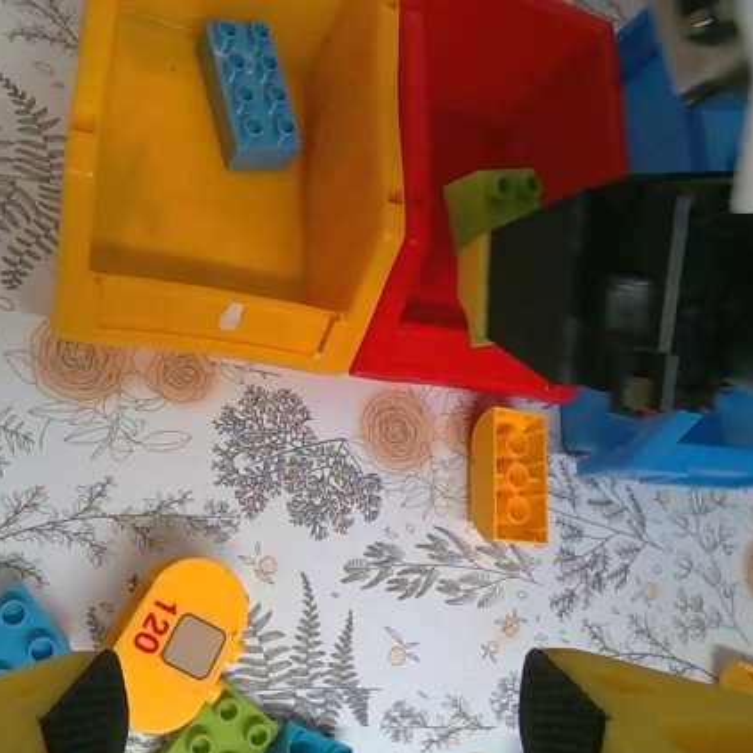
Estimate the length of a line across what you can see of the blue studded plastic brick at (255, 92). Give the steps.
Physical span ~ 3.6 cm
Edges: (210, 104), (286, 85)
Span in the image = sqrt((286 - 210)**2 + (104 - 85)**2) = 78 px
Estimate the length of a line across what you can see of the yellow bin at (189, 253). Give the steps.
Physical span ~ 12.1 cm
Edges: (66, 161), (401, 189)
Span in the image = sqrt((401 - 66)**2 + (189 - 161)**2) = 336 px
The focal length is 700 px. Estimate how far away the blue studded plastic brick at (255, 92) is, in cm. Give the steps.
Depth = focal length * physical span / span in the image = 700 * 3.6 / 78 = 32.3 cm
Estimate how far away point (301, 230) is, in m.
0.331
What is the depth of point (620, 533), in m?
0.376
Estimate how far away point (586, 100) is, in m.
0.332
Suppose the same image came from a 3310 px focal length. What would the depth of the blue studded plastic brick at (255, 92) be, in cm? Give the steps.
Depth = focal length * physical span / span in the image = 3310 * 3.6 / 78 = 152.8 cm
